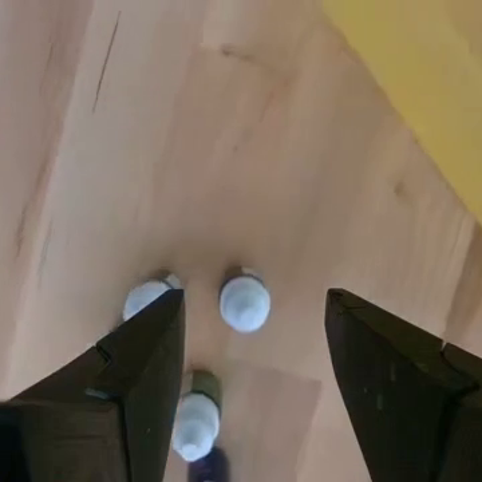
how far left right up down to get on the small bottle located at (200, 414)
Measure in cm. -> Left by 1.8 centimeters, down by 5.5 centimeters.
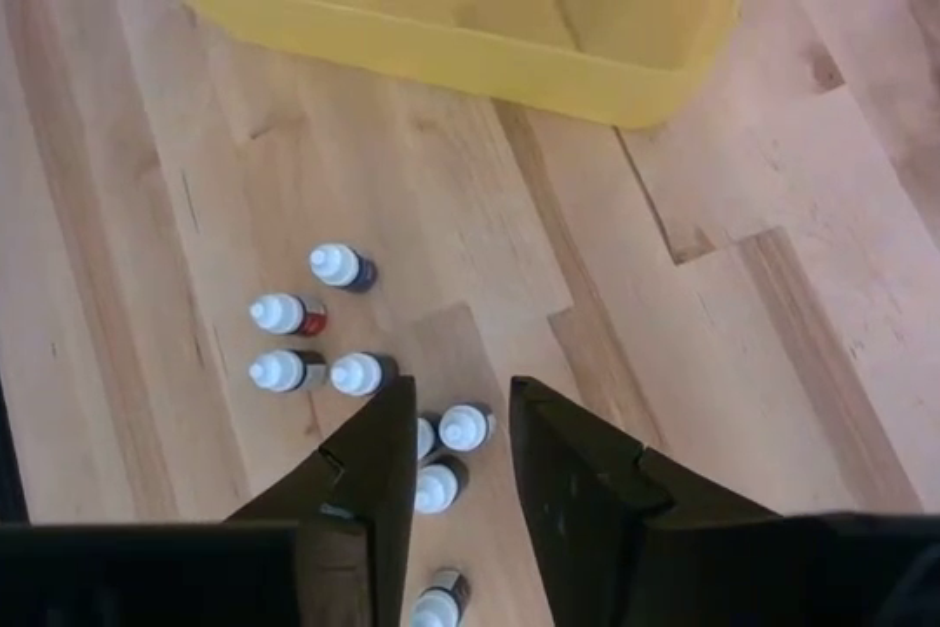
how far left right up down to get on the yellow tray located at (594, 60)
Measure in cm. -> Right by 4.8 centimeters, up by 6.8 centimeters.
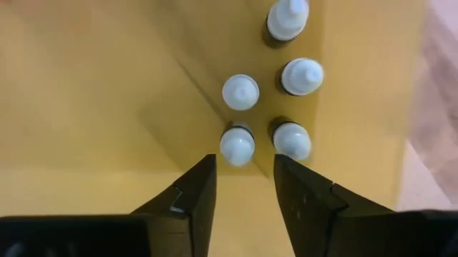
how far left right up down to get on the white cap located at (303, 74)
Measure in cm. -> Right by 2.2 centimeters, up by 4.2 centimeters.
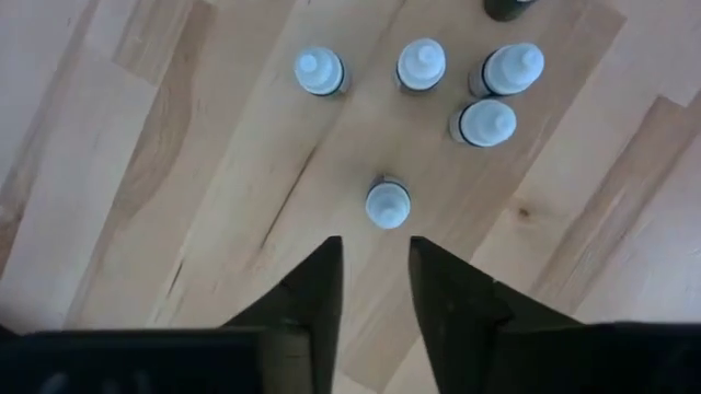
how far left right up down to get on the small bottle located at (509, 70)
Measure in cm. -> Right by 4.6 centimeters, up by 5.3 centimeters.
